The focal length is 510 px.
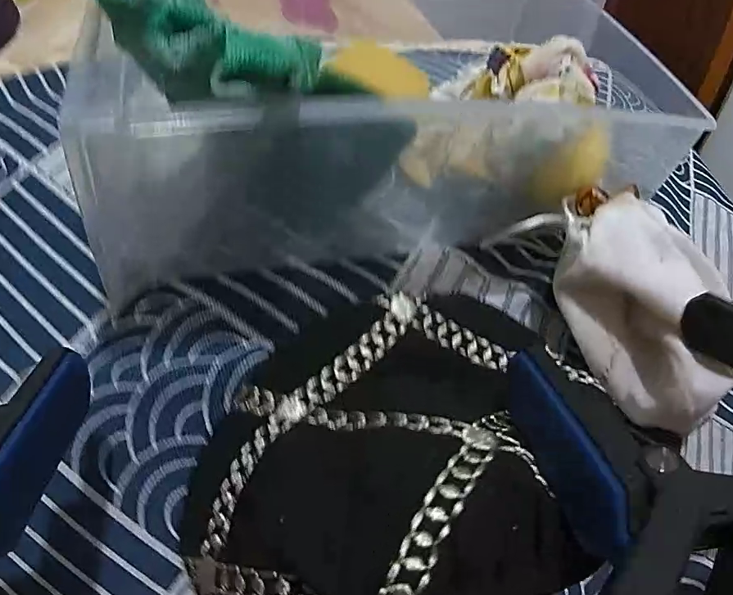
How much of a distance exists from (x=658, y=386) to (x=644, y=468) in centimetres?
10.5

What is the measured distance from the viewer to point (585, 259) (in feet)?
0.54

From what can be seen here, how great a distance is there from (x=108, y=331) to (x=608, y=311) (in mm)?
171

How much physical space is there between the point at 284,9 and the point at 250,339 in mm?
184

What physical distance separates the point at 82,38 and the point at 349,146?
0.08 meters

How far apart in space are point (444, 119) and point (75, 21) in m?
0.59

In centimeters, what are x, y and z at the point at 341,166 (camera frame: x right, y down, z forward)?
(-0.7, -3.6, 13.6)

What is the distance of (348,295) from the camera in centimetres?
17.8

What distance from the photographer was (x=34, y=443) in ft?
0.25

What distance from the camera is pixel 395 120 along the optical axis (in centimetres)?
12.6

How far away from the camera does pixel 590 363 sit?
6.88 inches

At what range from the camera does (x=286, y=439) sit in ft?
0.40

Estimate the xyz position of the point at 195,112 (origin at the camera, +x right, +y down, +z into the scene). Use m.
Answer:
(-0.039, -0.042, 0.105)

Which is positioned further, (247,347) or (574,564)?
(247,347)

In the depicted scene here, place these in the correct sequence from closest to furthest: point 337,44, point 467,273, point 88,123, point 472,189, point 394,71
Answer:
point 88,123 < point 394,71 < point 472,189 < point 467,273 < point 337,44

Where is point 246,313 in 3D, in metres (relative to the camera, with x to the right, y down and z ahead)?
(-0.039, 0.006, 0.164)

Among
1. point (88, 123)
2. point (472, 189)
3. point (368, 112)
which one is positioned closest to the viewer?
point (88, 123)

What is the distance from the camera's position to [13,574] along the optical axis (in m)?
0.10

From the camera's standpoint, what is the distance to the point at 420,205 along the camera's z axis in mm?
168

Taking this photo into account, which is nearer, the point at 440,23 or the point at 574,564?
the point at 574,564

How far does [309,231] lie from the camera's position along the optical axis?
0.16 metres

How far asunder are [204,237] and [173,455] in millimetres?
67
